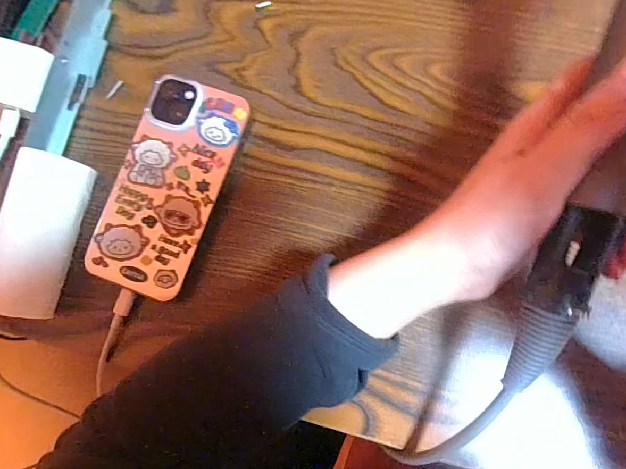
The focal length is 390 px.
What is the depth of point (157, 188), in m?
0.253
